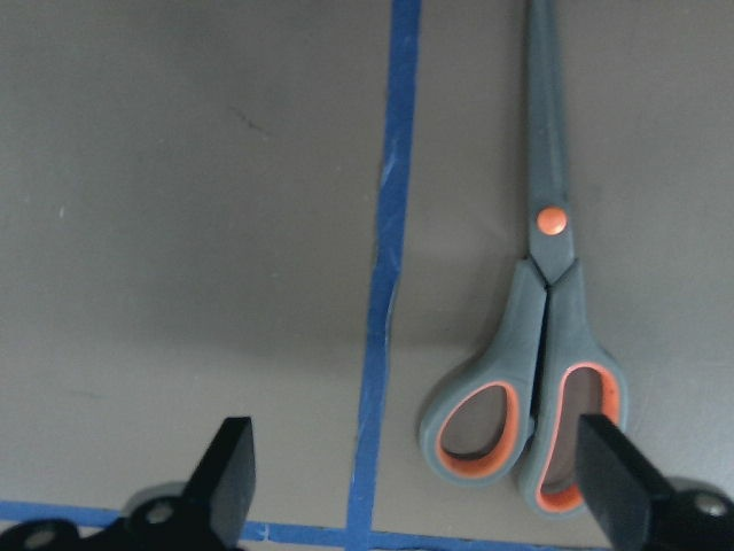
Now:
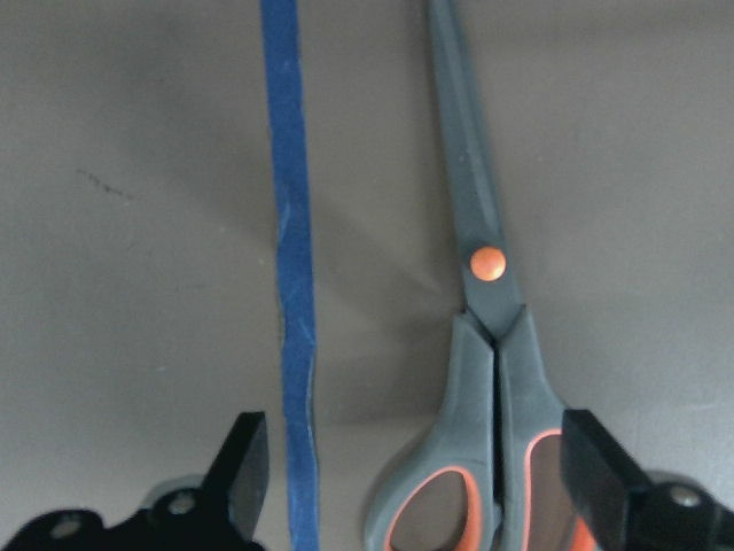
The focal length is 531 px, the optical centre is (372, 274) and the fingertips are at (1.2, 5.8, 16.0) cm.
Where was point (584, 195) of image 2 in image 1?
[637, 173]
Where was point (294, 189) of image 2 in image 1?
[400, 142]
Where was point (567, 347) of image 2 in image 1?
[606, 298]
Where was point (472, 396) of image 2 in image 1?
[523, 327]
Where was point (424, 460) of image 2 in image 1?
[477, 375]
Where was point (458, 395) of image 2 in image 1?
[512, 325]
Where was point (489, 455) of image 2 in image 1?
[531, 376]
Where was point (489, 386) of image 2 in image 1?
[538, 320]
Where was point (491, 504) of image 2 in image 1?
[527, 416]
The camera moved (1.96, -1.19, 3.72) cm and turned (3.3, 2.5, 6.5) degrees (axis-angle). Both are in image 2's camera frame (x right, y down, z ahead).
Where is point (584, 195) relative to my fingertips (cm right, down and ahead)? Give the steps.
Same point in image 1: (637, 173)
Lens distortion: small, but the parallax is too slight for a reliable depth
Depth ≈ 16.0 cm
Right of the camera = (x - centre x) * depth / focal length = (584 - 372) * 16.0 / 531 = 6.4 cm
Down from the camera = (y - centre y) * depth / focal length = (195 - 274) * 16.0 / 531 = -2.4 cm
From the fingertips = (right, down, depth) - fingertips = (6.4, -2.4, 16.0) - (1.2, 5.8, 16.0) = (5.2, -8.2, 0.0) cm
Would closing now pinch that exact spot? no
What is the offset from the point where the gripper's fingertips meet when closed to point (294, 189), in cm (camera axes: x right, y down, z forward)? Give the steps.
Same point in image 1: (400, 142)
Lens distortion: small
With the camera's turn undone = (400, 142) rotated by (-3.3, -2.5, -6.5) degrees = (363, 173)
Shift in x = 363 - 294 = 69 px
Pixels from centre = 363 - 372 = -9 px
Depth = (focal length * move right - pixels from centre * move ahead) / shift = (531 * 1.96 - (-9) * 3.72) / 69 = (1040.76 - (-33.48)) / 69 = 1074.24 / 69 = 15.6 cm
Right of the camera = (x - centre x) * depth / focal length = (294 - 372) * 15.6 / 531 = -2.3 cm
Down from the camera = (y - centre y) * depth / focal length = (189 - 274) * 15.6 / 531 = -2.5 cm
From the fingertips = (right, down, depth) - fingertips = (-2.3, -2.5, 15.6) - (1.2, 5.8, 16.0) = (-3.5, -8.3, -0.4) cm
Would closing now pinch that exact spot? no
